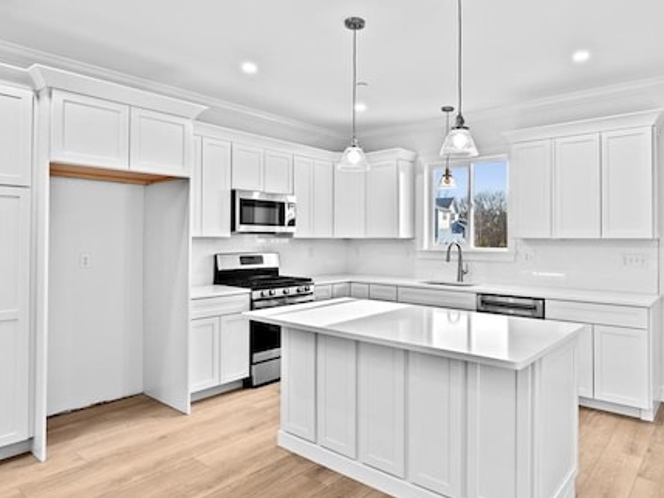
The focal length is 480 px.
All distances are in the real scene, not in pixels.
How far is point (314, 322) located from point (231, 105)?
9.87 ft

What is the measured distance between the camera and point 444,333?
2.45 metres

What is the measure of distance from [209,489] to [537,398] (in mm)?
1847

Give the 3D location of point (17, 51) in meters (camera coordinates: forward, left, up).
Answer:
(3.56, 2.18, 1.39)

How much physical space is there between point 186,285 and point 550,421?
2.82 m

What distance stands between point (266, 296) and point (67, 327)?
156 cm

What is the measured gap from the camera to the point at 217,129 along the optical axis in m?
4.42

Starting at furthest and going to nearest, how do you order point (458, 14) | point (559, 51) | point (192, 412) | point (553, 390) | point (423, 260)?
1. point (423, 260)
2. point (192, 412)
3. point (559, 51)
4. point (458, 14)
5. point (553, 390)

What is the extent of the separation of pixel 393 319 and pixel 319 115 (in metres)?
3.10

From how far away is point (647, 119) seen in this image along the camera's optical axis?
11.8ft

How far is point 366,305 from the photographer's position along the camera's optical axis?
11.1 ft

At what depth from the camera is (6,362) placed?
3.16m

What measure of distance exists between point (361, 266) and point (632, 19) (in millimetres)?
3991

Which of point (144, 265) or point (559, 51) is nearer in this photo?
point (559, 51)

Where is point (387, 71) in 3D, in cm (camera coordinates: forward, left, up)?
(386, -46, 145)

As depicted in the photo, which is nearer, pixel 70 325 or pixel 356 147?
pixel 356 147

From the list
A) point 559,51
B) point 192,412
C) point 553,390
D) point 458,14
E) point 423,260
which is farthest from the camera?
point 423,260

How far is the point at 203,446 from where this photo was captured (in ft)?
11.0

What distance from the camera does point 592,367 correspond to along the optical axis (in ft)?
12.2

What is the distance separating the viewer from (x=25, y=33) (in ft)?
10.9

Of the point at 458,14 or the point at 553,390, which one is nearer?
the point at 553,390

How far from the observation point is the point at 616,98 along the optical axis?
13.1 feet

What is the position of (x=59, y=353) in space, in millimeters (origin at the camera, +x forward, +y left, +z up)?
(3987, 2084, -801)
